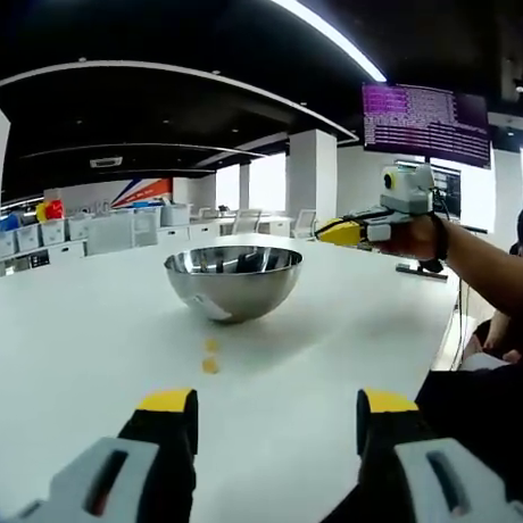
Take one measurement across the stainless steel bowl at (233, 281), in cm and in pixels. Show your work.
Actual size ≈ 15.5 cm
Opposite edges: (172, 284), (293, 284)
Size in the image = 293 − 172 = 121 px
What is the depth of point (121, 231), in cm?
122.9
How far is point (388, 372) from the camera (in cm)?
22.6
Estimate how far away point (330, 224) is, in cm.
33.4
